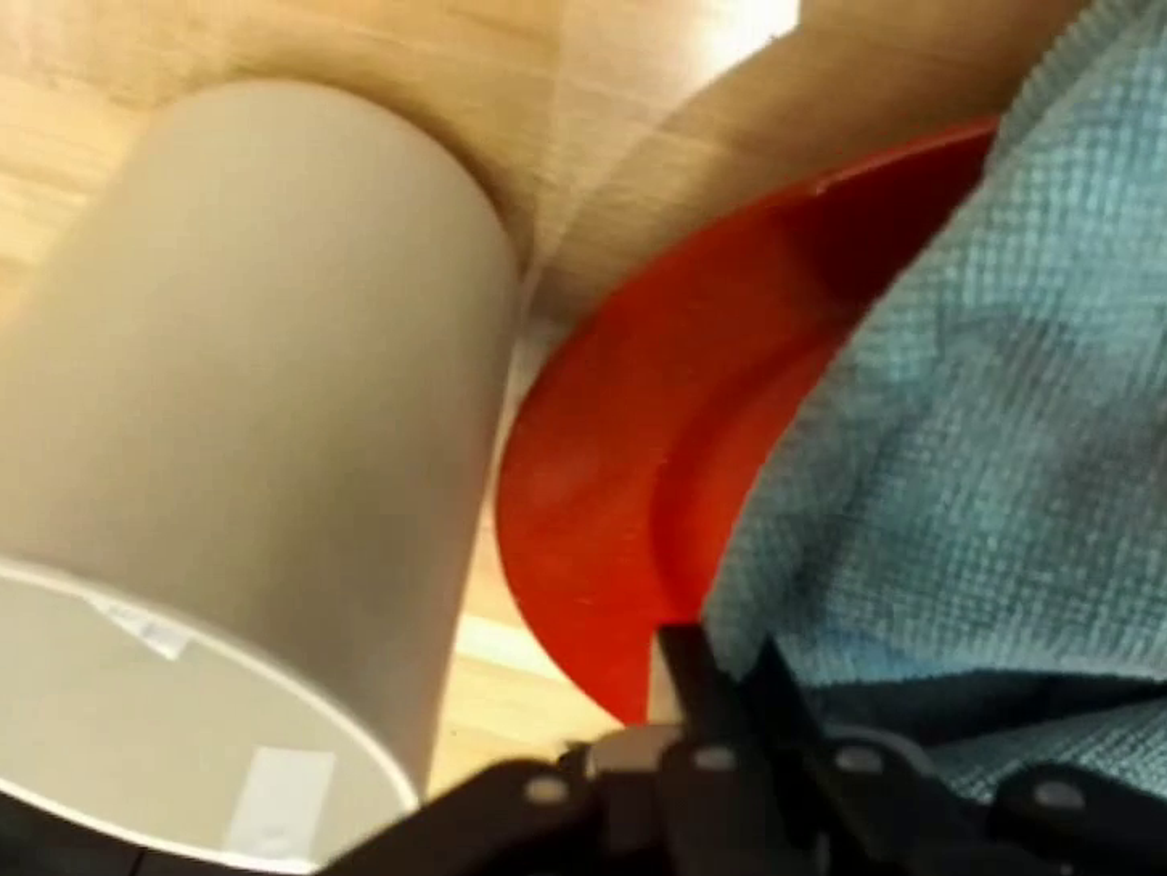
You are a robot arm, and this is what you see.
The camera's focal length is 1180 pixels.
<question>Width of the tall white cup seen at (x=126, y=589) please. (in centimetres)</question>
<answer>8.5</answer>
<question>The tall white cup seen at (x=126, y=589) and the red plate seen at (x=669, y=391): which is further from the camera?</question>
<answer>red plate</answer>
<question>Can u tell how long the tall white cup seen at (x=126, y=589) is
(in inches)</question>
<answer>5.6</answer>
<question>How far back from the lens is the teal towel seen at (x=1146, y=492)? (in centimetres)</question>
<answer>15.4</answer>
